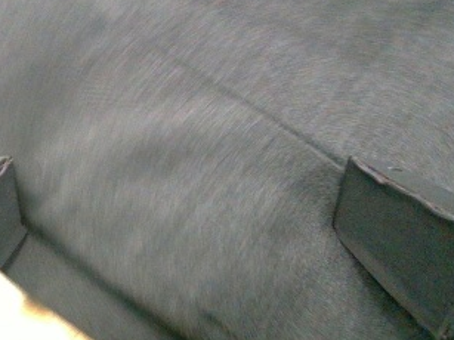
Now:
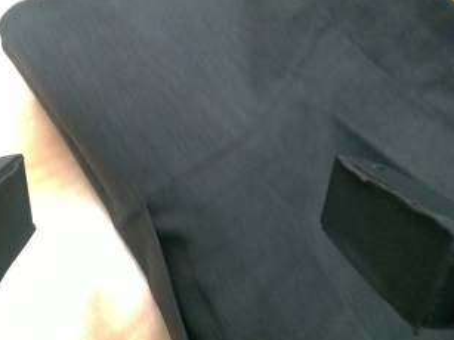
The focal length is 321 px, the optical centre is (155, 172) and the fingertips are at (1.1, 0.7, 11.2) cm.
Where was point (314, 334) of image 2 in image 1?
[208, 325]
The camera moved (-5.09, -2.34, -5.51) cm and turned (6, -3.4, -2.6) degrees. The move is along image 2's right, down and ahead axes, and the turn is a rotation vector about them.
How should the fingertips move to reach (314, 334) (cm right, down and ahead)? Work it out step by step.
Match in image 1: (208, 325)
Lens distortion: small
Corrected for the turn = (208, 325) rotated by (-6, 3.4, 2.6) degrees = (223, 374)
Disparity in x = 223 - 314 = -91 px
Pixels from centre = 223 - 155 = 68 px
Depth = (focal length × move right - pixels from centre × move ahead) / disparity = (321 × (-5.09) - 68 × (-5.51)) / (-91) = (-1633.89 - (-374.68)) / (-91) = -1259.21 / (-91) = 13.8 cm
Right of the camera ≈ 6.9 cm
Down from the camera ≈ 7.1 cm
From the fingertips = (right, down, depth) - fingertips = (6.9, 7.1, 13.8) - (1.1, 0.7, 11.2) = (5.8, 6.4, 2.6) cm
Between the fingers? no
